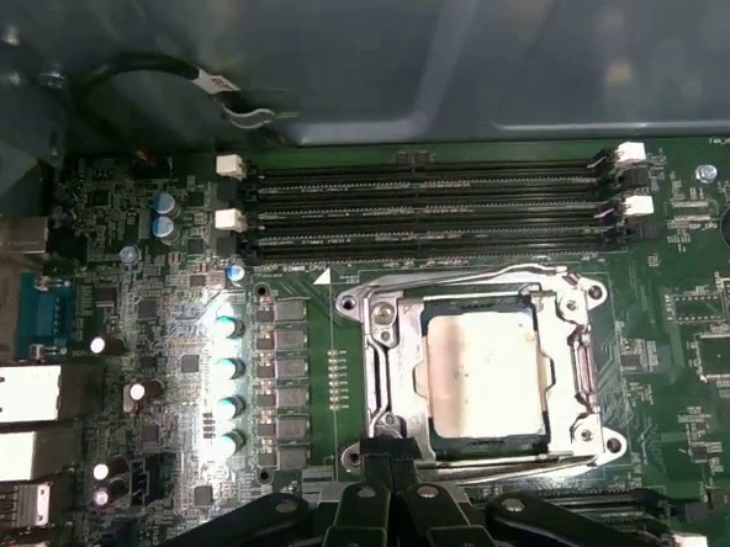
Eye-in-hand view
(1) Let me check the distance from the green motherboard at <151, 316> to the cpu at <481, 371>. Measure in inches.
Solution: Approx. 4.9in.
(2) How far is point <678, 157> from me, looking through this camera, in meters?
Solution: Approx. 0.200m.
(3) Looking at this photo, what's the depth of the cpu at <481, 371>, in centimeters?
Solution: Approx. 17.5cm.
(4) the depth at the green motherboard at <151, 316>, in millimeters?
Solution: Approx. 182mm.
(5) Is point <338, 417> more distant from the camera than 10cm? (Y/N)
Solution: Y.
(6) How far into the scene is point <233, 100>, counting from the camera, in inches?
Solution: Approx. 6.5in.
